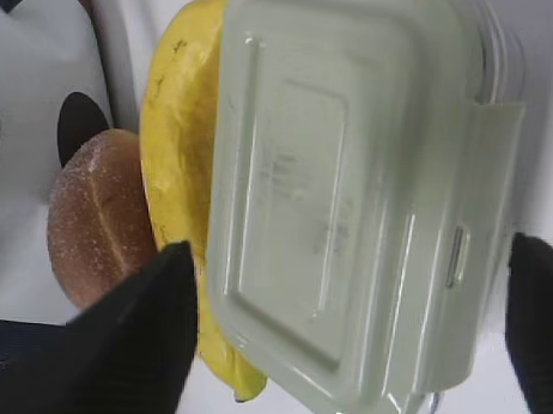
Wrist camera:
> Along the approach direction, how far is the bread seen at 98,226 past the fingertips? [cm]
15.9
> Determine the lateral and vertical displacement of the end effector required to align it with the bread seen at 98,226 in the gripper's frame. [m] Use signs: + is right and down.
-0.123, 0.081
